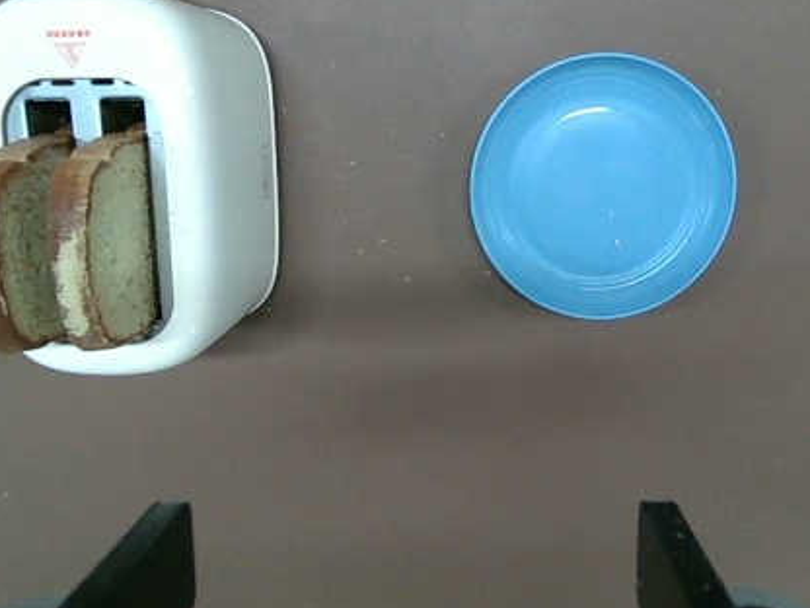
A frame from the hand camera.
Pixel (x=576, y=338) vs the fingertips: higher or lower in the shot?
higher
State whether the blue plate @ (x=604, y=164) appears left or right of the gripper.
right
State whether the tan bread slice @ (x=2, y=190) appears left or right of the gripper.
left
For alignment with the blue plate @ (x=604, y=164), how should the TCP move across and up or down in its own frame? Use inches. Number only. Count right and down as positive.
[4.5, -3.0]
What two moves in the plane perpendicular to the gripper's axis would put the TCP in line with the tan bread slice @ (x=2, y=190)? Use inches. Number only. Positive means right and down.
[-8.4, -2.6]
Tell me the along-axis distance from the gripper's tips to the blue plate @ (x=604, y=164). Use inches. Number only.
16.5
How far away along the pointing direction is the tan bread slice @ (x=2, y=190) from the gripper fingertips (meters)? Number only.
0.201
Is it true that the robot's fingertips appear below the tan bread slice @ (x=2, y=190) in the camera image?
yes
